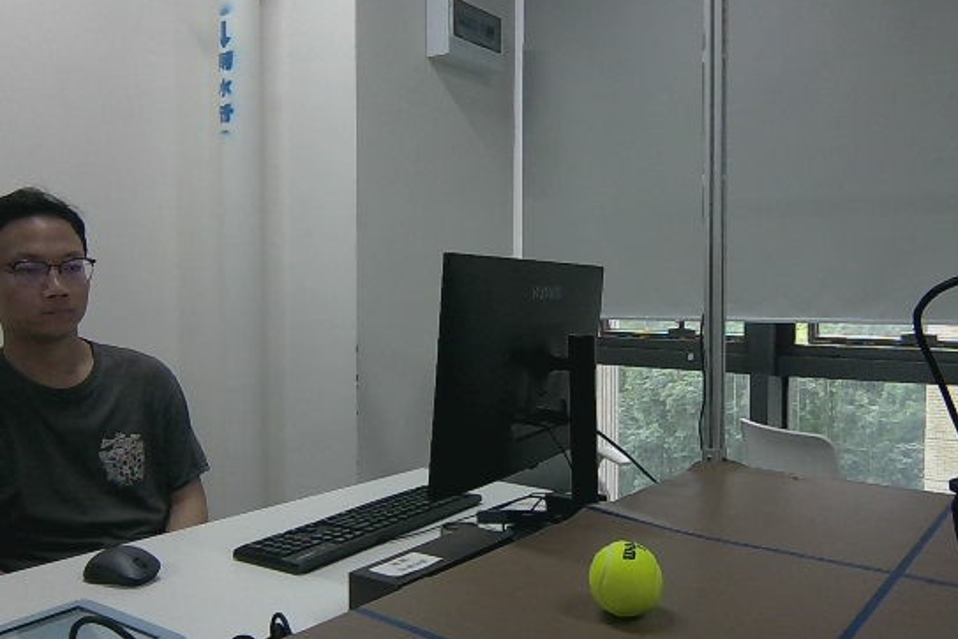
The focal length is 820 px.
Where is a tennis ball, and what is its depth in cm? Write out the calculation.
Position in the image: (625, 576)
Opposite edges: (626, 541), (626, 616)
Apparent size = 616 - 541 = 75 px
True size ≈ 6.6 cm
Depth = focal length * true size / apparent size = 820 * 6.6 / 75 = 72.2 cm
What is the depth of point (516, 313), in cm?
117.9
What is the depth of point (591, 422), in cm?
123.6
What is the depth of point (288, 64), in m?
2.48
